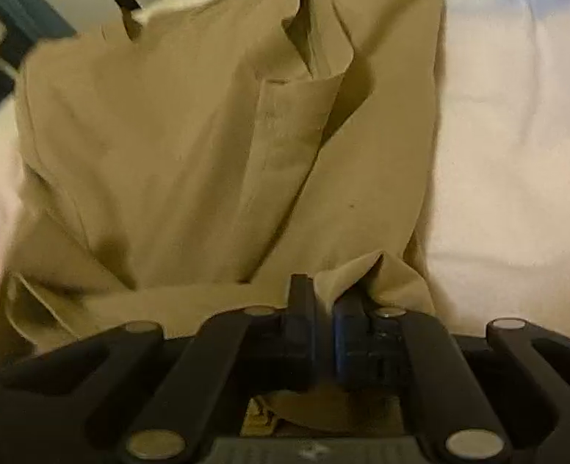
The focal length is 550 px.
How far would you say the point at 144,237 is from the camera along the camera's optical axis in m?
0.21

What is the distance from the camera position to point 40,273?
0.17 m

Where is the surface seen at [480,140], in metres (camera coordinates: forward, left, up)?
(0.174, -0.066, 0.030)

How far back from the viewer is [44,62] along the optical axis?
30.3cm

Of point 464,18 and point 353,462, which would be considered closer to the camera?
point 353,462

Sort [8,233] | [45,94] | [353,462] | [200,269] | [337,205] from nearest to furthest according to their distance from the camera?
[353,462] → [337,205] → [200,269] → [45,94] → [8,233]

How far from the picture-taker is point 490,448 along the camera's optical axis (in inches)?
2.34

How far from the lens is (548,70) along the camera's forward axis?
0.17 m

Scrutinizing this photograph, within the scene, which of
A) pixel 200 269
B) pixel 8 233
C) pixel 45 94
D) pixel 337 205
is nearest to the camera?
pixel 337 205

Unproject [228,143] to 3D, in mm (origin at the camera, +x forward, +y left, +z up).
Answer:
(205, 22, 34)

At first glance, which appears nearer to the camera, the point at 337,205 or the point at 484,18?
the point at 337,205

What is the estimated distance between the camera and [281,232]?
6.55 inches

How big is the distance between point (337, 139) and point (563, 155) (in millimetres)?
74

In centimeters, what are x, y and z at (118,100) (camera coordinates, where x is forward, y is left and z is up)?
(27.1, 8.8, 6.7)

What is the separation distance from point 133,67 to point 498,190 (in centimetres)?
21.2

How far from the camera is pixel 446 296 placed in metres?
0.15

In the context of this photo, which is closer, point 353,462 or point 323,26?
point 353,462

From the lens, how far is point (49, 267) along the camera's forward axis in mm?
175

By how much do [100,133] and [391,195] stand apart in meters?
0.16

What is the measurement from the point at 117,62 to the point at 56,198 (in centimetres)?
9.4

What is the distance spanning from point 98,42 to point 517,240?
27.1cm

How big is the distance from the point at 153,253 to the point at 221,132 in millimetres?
53

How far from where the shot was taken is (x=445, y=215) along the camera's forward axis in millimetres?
168
